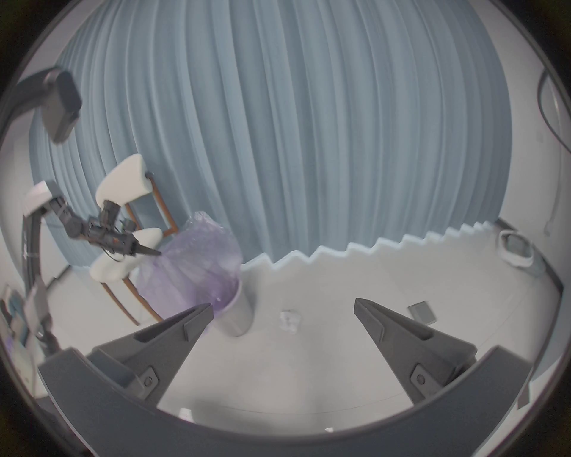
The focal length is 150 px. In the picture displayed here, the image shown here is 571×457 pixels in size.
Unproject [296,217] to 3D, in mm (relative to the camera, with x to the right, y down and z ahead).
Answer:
(63, -62, 801)

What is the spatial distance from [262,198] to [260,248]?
39.1 centimetres

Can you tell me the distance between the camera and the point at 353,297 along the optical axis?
2.143 ft

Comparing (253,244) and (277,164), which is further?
(253,244)

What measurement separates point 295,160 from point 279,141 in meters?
0.120

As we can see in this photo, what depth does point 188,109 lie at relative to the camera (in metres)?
0.495

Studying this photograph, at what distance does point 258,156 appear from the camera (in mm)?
624

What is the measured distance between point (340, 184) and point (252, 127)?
0.468m

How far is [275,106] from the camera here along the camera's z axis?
21.45 inches

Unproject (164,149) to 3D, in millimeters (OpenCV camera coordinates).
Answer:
(-572, -377, 558)

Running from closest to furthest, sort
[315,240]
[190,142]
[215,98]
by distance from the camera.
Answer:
1. [215,98]
2. [190,142]
3. [315,240]

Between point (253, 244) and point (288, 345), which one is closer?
point (288, 345)

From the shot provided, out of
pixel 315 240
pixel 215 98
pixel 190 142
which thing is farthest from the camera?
pixel 315 240

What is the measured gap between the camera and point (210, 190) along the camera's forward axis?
2.333 ft

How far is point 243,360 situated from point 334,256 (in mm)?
704

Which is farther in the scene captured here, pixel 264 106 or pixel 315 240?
pixel 315 240

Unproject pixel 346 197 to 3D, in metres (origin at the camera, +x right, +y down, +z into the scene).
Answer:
(0.300, -0.157, 0.714)

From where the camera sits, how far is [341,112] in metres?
0.512

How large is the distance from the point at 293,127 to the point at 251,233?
603mm

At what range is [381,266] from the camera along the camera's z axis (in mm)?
741

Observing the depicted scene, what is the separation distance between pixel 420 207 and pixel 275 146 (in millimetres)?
878

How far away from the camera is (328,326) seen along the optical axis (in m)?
0.558

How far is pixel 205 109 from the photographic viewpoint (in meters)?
0.520
